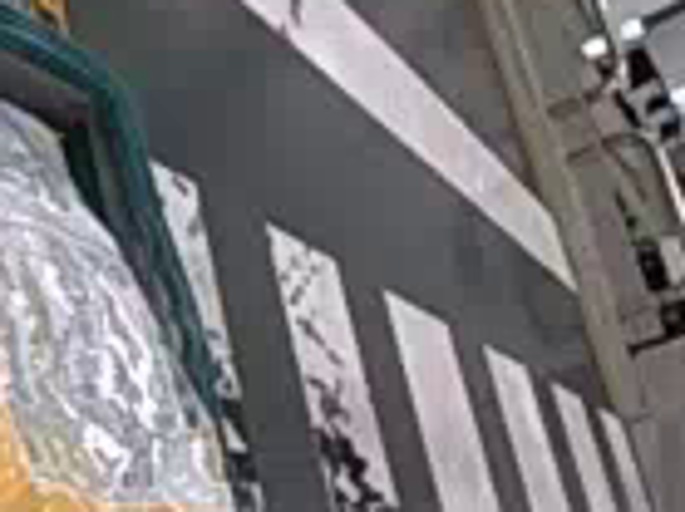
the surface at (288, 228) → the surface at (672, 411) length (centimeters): 434.7
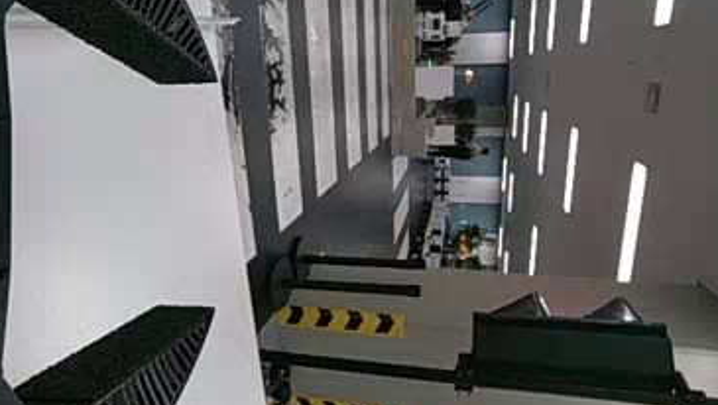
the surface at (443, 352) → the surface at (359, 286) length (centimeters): 64.5
